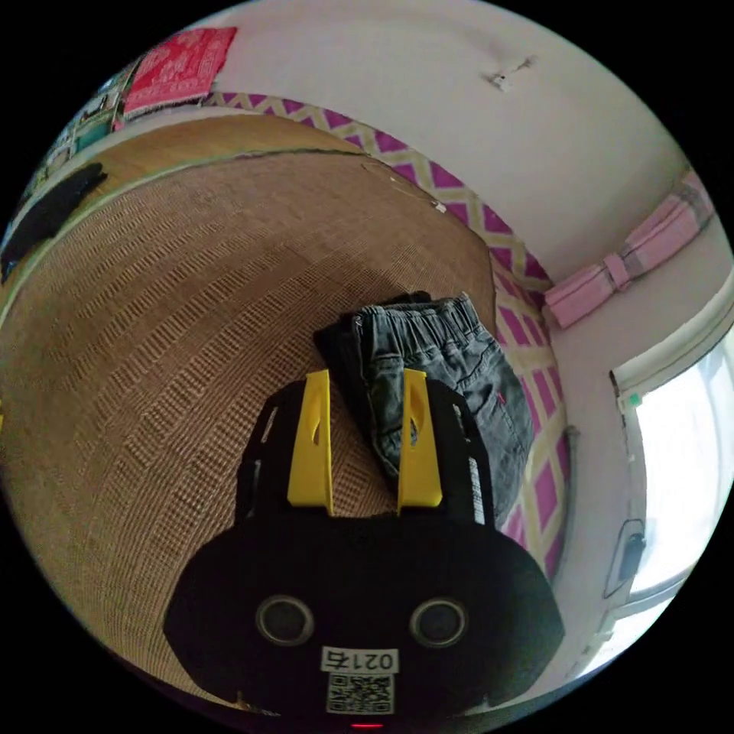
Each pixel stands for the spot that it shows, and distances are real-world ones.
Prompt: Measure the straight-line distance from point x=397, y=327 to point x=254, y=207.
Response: approximately 38.2 cm

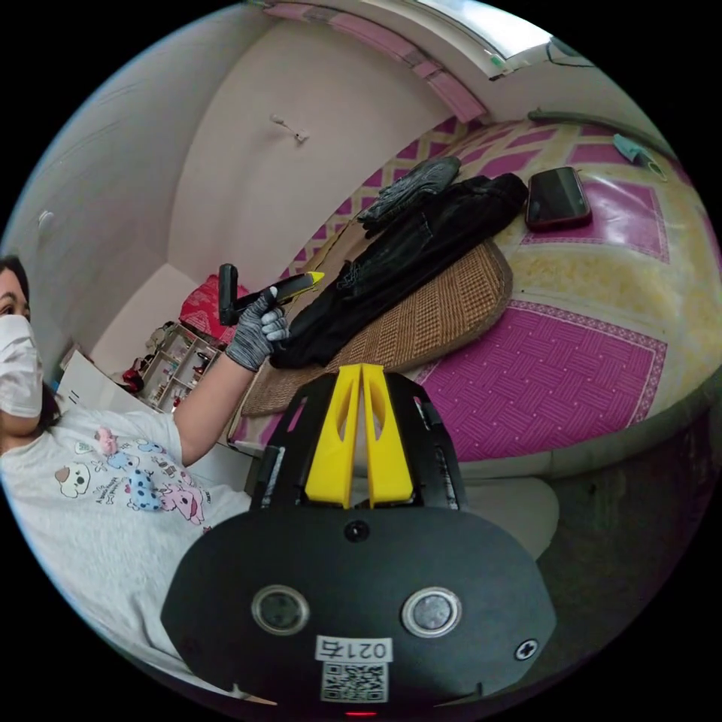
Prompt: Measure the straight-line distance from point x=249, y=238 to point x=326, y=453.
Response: approximately 297.8 cm

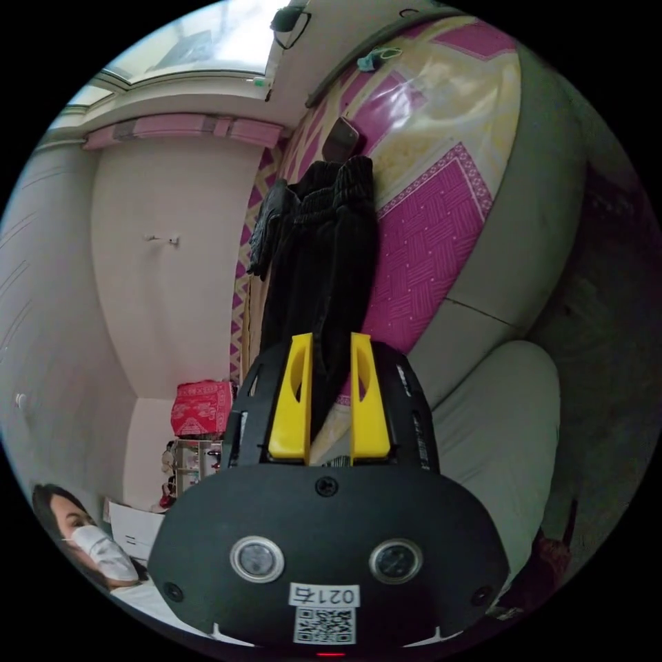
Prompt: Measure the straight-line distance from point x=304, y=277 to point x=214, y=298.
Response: approximately 234.7 cm

